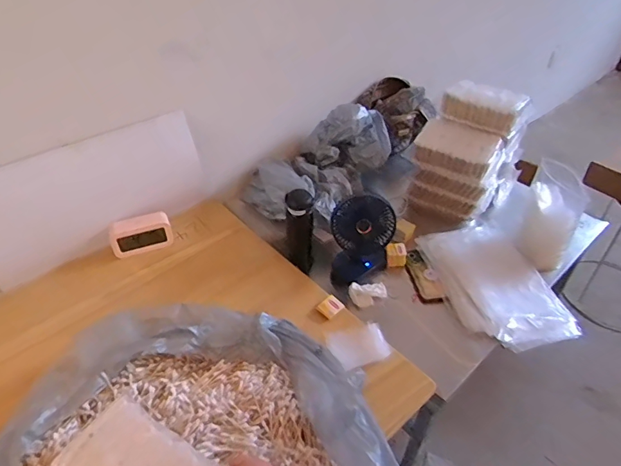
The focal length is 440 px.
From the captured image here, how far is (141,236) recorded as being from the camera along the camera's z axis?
3.414 ft

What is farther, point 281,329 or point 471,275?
point 471,275

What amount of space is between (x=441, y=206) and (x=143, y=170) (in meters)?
0.811

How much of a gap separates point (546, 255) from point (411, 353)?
1.403ft

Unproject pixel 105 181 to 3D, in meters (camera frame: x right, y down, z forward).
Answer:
(-0.488, -0.121, 1.037)

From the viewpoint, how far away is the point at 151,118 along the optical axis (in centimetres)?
102.8

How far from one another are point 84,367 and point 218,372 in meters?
0.215

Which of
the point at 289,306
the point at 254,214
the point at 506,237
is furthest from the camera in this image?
the point at 254,214

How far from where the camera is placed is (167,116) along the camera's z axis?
1040mm

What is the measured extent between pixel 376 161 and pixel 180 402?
2.817 feet

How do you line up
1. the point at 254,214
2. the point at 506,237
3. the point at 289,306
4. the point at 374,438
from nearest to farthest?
the point at 374,438 → the point at 289,306 → the point at 506,237 → the point at 254,214

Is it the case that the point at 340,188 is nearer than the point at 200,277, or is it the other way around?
the point at 200,277

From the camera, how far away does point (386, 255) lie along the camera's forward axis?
1084mm

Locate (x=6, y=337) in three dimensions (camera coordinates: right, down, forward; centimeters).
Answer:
(-60.2, 20.7, 86.5)

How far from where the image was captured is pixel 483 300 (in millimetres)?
945

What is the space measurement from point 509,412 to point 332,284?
647 mm

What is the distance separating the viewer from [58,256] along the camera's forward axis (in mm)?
999

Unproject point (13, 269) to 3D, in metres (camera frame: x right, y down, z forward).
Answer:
(-0.634, 0.078, 0.933)

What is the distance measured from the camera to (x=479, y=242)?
3.594ft

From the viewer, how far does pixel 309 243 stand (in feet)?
3.517

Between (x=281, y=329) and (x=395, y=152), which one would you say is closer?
(x=281, y=329)

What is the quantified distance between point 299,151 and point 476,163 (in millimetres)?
479

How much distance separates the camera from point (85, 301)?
0.954 metres
